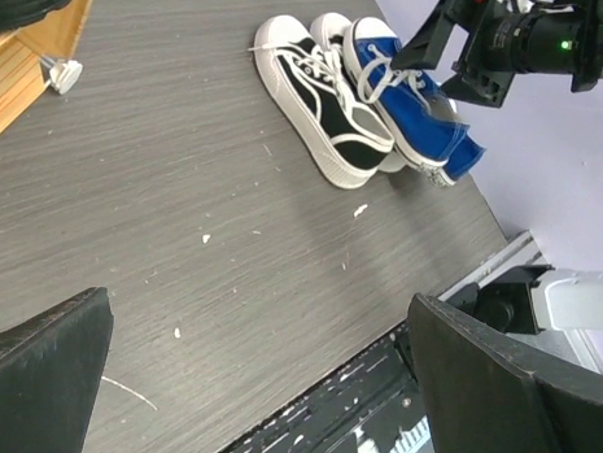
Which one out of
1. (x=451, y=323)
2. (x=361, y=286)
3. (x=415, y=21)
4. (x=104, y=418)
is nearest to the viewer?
(x=451, y=323)

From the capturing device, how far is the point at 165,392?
1.483 ft

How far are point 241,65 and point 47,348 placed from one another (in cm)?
60.2

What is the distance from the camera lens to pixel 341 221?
658mm

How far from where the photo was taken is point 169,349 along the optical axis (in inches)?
18.40

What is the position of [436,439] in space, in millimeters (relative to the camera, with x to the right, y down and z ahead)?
(33, 53, 126)

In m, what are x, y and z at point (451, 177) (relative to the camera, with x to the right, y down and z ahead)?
(0.203, -0.066, 0.706)

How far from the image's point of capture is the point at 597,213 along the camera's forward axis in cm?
82.0

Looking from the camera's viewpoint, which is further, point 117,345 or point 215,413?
point 215,413

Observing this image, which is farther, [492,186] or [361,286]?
[492,186]

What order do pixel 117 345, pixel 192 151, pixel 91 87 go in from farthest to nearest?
pixel 192 151, pixel 91 87, pixel 117 345

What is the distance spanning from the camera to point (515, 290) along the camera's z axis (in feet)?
1.90

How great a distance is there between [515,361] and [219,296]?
444 millimetres

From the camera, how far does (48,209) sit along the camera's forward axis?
1.471 feet

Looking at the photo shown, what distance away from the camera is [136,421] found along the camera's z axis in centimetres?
42.8

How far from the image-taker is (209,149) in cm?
57.7

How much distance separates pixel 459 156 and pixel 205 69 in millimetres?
346

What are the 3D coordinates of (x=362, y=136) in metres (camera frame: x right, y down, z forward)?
(0.073, -0.108, 0.628)

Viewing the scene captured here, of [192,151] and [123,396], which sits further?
[192,151]

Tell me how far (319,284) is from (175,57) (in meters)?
0.32

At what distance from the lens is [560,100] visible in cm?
79.8

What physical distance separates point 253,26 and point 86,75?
0.26 m

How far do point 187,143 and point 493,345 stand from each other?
19.74 inches
